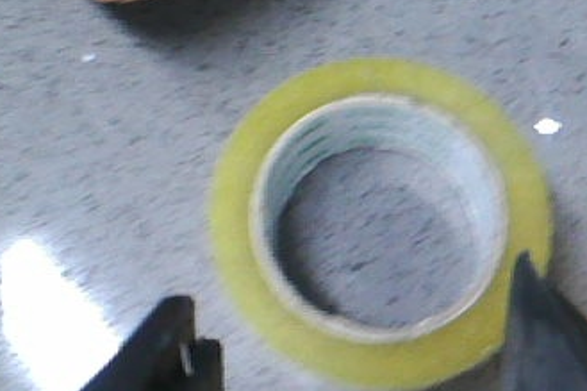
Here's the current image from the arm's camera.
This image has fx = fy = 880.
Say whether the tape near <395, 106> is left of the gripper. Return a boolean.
false
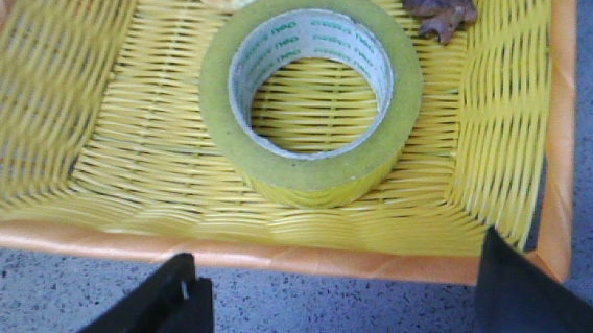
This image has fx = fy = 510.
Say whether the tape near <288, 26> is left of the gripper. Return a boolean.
true
